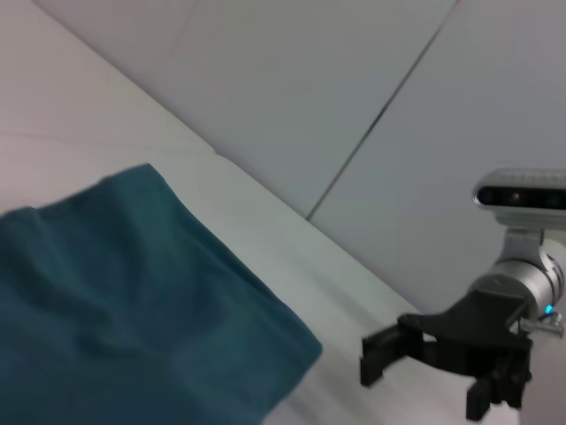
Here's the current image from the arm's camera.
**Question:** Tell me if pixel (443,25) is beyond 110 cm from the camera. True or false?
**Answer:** False

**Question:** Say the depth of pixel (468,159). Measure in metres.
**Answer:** It's about 0.806 m away.

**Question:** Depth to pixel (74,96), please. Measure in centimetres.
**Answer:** Estimated at 72.8 cm.

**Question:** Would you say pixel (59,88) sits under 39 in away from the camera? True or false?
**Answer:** True

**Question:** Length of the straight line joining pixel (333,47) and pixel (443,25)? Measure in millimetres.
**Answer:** It's about 168 mm.

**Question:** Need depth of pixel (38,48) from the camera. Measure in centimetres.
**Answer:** That's 81.9 cm.

